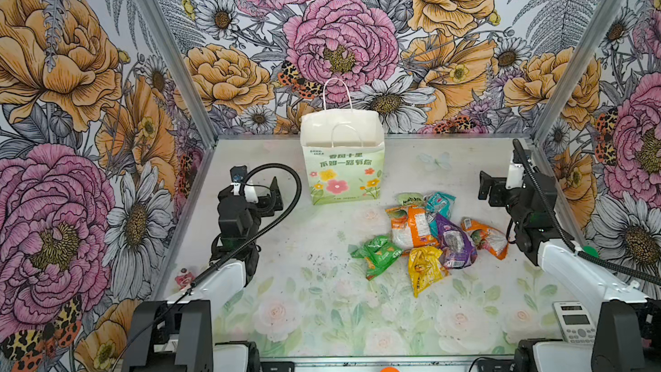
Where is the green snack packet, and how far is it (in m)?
(379, 254), 0.868 m
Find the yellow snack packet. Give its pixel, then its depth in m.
(426, 269), 0.853 m
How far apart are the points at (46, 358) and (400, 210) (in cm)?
79.0
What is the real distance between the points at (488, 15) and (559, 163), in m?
0.558
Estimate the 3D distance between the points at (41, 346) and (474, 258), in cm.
91.5
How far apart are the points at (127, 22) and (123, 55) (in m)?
0.085
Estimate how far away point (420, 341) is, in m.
0.810
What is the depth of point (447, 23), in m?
0.963
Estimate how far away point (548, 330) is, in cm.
85.9
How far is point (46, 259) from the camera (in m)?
0.618
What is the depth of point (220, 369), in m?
0.552
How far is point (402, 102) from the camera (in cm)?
116.6
